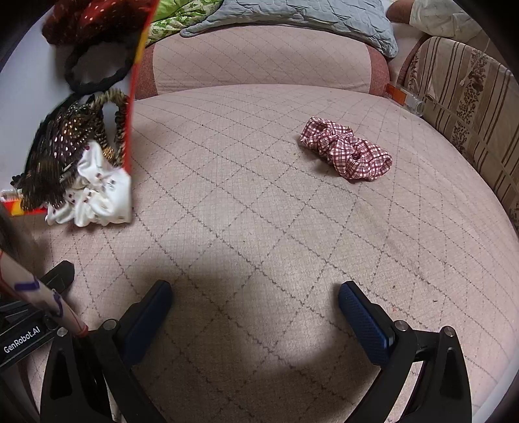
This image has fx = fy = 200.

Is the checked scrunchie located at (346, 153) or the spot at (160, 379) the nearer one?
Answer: The spot at (160, 379).
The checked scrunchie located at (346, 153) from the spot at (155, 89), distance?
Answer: 544 mm.
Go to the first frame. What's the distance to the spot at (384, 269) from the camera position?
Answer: 115 mm.
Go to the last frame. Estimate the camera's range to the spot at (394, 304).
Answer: 98 mm.
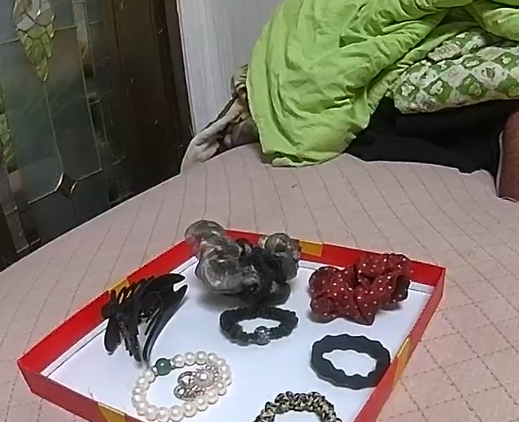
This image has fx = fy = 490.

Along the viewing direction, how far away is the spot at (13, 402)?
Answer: 349 mm.
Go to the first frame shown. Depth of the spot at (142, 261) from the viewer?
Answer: 118 mm.
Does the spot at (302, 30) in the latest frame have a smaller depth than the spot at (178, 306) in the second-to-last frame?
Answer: No.
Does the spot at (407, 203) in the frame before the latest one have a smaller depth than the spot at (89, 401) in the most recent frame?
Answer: Yes.
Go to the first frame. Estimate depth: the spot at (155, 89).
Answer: 410 mm.
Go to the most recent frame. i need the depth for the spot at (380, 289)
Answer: 363 mm.
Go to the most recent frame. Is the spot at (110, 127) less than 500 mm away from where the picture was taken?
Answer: No.
